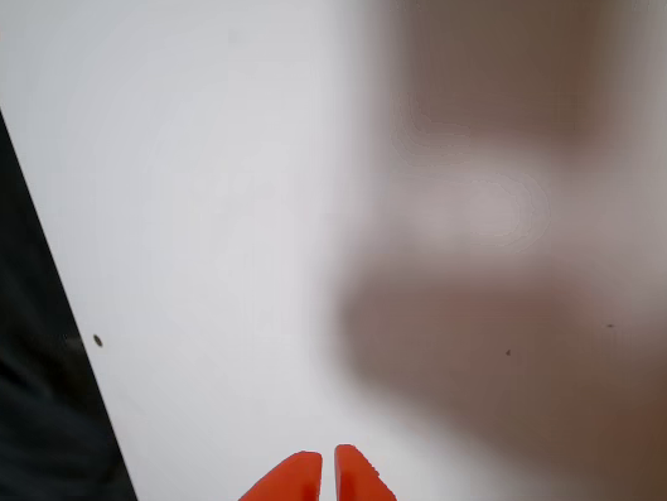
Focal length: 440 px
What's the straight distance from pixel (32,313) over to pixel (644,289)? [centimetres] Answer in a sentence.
The distance from pixel (32,313) to pixel (644,289) is 38.0 centimetres.
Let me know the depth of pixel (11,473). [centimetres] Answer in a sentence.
In camera coordinates, pixel (11,473) has a depth of 42.0 centimetres.
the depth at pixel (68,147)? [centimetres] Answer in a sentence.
In this image, the depth of pixel (68,147) is roughly 17.4 centimetres.
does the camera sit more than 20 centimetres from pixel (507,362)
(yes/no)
No.
